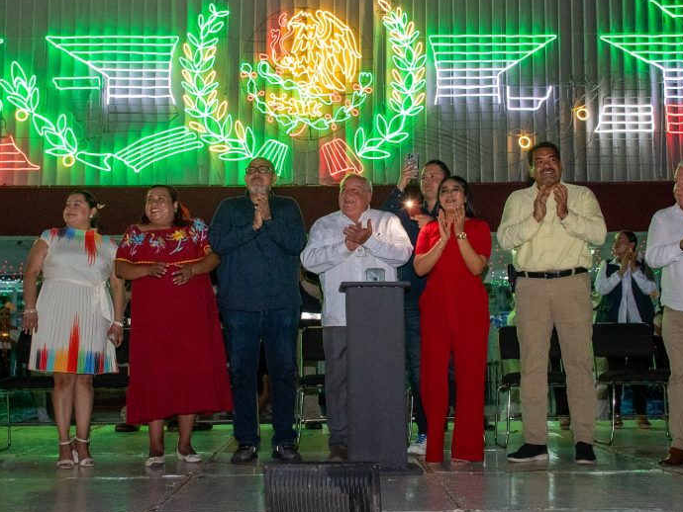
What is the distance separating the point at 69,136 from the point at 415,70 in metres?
3.65

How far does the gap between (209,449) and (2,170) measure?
4606 mm

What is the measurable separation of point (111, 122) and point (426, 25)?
136 inches

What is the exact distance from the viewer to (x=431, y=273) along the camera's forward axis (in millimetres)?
5737

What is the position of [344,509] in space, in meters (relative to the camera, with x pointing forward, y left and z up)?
(3.03, -0.01, -0.80)

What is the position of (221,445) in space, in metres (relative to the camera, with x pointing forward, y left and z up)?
(7.09, 0.89, -1.40)

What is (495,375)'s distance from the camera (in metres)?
8.83

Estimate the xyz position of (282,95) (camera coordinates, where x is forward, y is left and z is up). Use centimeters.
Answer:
(997, 62, 168)

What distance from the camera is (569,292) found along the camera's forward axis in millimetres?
5585

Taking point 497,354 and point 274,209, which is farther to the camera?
point 497,354

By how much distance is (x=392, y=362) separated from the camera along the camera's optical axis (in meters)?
5.12

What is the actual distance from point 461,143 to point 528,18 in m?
1.54

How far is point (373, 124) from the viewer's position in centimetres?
993

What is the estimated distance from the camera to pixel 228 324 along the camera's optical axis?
5.87m

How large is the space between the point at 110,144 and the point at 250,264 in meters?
4.62

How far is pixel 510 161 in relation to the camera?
32.8 feet

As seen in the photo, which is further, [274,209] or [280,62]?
[280,62]

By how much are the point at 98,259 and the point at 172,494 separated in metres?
2.03

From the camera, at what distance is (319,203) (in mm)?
9699

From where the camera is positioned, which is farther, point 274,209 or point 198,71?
point 198,71

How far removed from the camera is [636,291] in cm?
889
